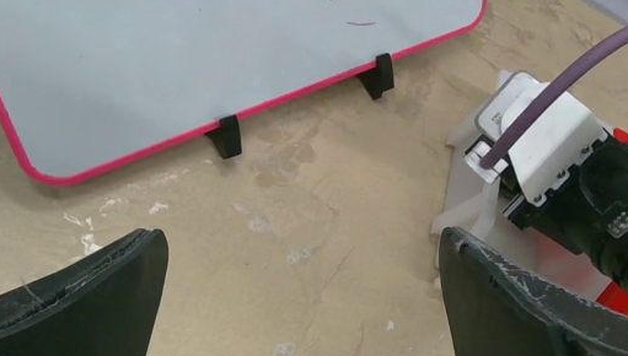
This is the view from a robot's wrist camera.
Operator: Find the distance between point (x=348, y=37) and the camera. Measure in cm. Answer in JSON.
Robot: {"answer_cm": 42}
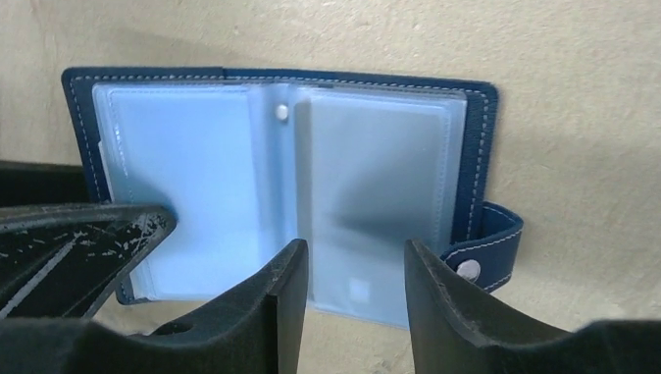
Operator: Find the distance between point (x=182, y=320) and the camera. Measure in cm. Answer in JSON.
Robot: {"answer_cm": 8}
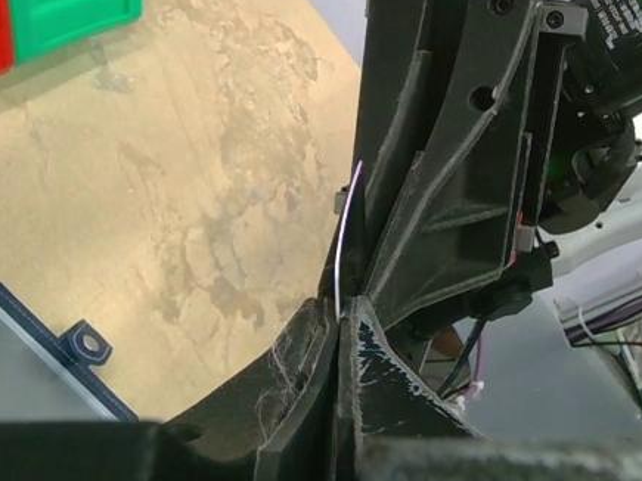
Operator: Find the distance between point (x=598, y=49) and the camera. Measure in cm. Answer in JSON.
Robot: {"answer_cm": 26}
